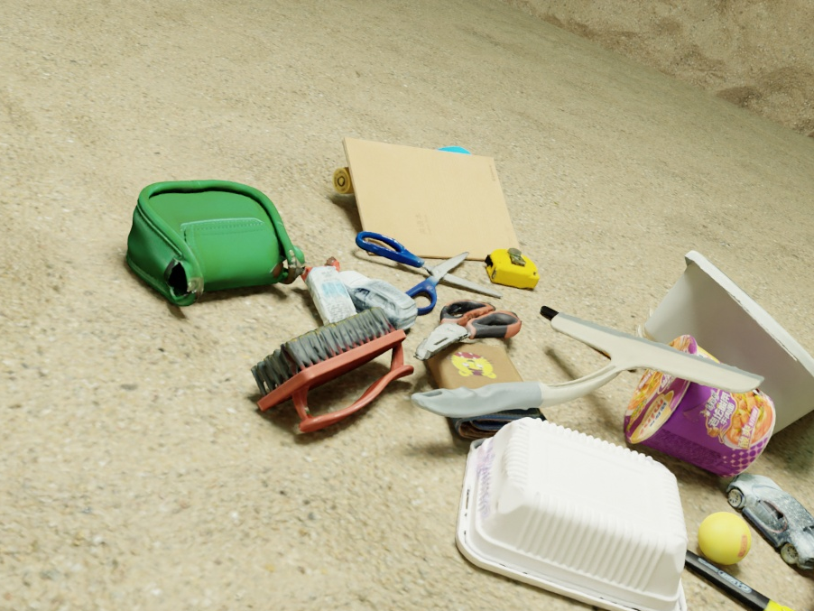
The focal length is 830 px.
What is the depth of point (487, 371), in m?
0.70
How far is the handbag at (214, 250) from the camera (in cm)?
72.9
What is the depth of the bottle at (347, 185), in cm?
102.4
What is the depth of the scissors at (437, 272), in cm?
87.5
